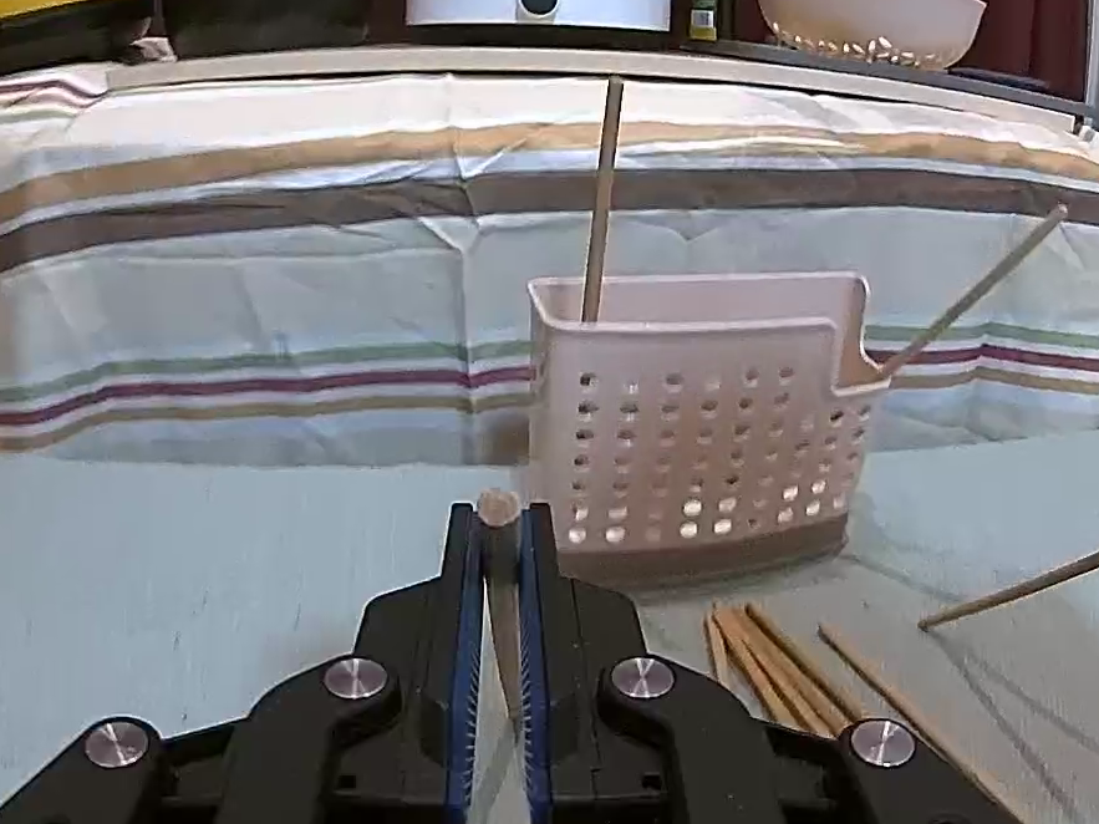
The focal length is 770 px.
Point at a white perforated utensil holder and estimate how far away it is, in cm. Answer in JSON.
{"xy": [703, 420], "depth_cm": 34.9}
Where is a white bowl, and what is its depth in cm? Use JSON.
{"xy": [822, 10], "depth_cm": 58.6}
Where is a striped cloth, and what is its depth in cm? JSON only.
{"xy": [67, 263], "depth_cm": 52.7}
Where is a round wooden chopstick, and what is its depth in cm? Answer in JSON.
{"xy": [967, 605], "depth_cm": 34.4}
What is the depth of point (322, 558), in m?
0.399
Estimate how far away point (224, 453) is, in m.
0.596
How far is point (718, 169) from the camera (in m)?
0.517
